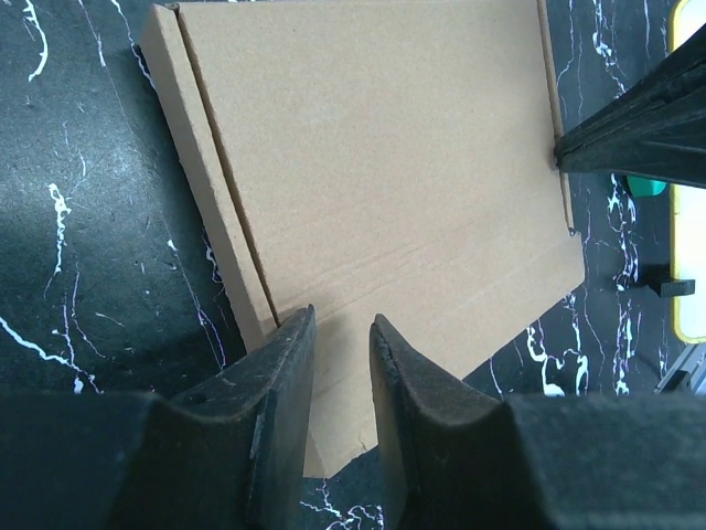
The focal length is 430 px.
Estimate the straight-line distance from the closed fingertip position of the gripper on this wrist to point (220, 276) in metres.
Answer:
0.050

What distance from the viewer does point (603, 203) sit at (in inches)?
13.66

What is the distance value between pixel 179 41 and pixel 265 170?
4.3 cm

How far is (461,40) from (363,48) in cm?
5.8

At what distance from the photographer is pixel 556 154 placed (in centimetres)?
24.1

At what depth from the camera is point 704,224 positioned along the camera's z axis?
1.225 feet

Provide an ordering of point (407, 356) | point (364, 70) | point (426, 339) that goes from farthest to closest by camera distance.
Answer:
1. point (426, 339)
2. point (364, 70)
3. point (407, 356)

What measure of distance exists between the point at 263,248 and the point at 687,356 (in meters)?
0.560

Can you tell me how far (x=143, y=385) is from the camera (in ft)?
0.493

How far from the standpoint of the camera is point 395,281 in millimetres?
174

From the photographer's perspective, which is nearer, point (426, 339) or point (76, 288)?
point (76, 288)

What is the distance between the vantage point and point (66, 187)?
0.438 feet

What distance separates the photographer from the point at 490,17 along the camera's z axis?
0.659ft

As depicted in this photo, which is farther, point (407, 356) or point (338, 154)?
point (338, 154)

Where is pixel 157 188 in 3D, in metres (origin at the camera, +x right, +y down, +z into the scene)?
(-0.065, -0.028, 0.149)

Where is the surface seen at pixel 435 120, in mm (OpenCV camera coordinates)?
(38, -62, 183)

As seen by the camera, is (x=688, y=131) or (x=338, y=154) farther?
(x=688, y=131)

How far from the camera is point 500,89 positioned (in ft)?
0.681

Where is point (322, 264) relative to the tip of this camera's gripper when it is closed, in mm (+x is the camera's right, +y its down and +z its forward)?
(-6, -20, 4)

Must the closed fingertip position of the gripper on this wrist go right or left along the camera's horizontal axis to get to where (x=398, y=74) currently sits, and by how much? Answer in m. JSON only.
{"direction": "right", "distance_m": 0.023}

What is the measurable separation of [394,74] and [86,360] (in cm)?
15.0

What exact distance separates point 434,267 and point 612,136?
4.79 inches

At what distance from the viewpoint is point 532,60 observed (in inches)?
8.76

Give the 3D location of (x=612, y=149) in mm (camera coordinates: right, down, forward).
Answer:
(138, -61, 220)

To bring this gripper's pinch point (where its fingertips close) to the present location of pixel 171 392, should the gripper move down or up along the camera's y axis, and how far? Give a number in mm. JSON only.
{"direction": "down", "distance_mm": 26}

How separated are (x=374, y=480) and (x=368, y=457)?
14 mm

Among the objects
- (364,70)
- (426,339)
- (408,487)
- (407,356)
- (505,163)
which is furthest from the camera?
(505,163)
